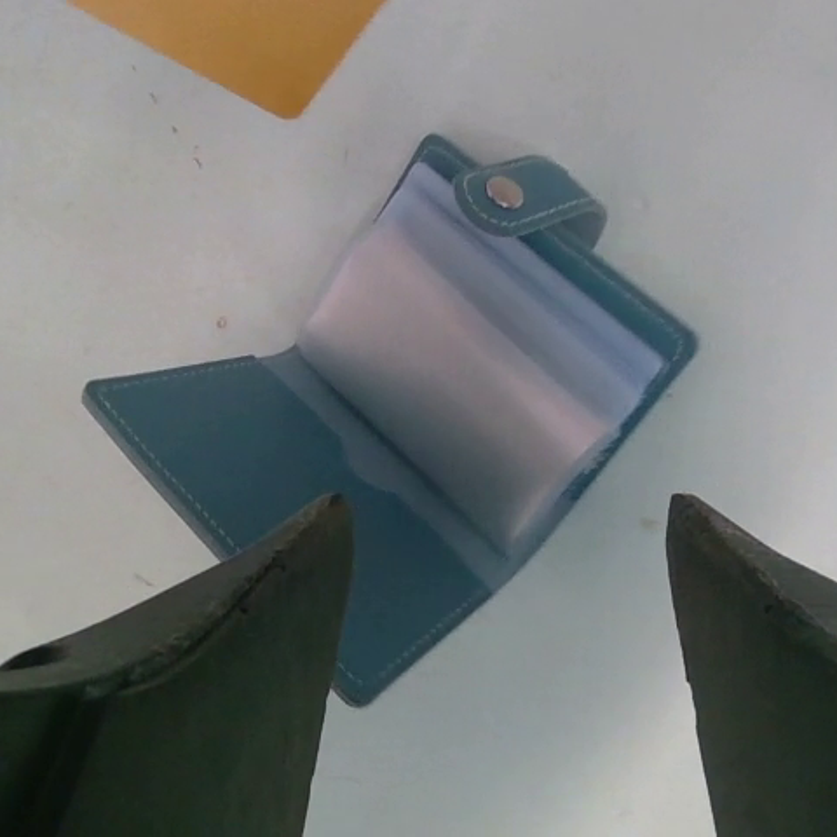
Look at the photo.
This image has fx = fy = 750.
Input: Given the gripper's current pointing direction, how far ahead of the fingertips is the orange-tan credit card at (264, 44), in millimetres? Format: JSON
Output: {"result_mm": 39}
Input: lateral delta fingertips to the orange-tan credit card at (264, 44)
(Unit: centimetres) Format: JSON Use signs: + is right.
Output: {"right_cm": -3.8}
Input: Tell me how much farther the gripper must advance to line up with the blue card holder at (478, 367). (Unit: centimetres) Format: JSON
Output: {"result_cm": 6.5}
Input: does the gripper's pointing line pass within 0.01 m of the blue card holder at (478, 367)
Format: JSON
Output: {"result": false}
